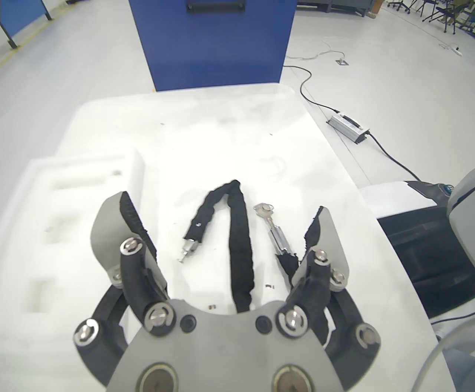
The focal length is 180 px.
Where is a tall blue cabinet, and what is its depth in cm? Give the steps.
Location: (215, 40)
Edge pixels: (141, 45), (287, 45)
Size in the image = 287 - 141 = 146 px
True size ≈ 40.1 cm
Depth = focal length · true size / size in the image = 180 · 40.1 / 146 = 49.4 cm
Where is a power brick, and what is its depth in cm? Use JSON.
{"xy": [348, 128], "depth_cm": 124.9}
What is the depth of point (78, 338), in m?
0.06
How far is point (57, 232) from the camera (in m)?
0.24
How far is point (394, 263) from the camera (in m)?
0.25
